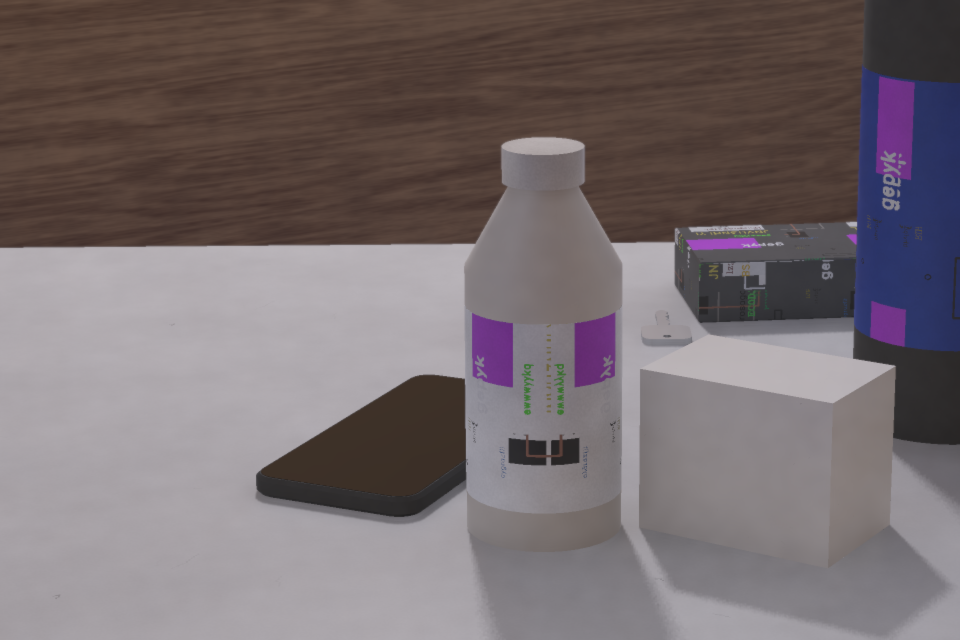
the block at (766, 448)–the spot at (941, 484) distance ... 11.4 centimetres
the block at (766, 448) distance to camera ... 92.4 centimetres
the bottle at (543, 360) z-depth ... 92.0 centimetres
nearer item, the spot at (799, 65) vs the phone at (381, 453) ... the phone at (381, 453)
depth at the spot at (446, 50) ... 355.7 centimetres
the spot at (312, 33) range from camera ... 345.1 centimetres
estimated depth of the spot at (941, 484) ... 100.6 centimetres
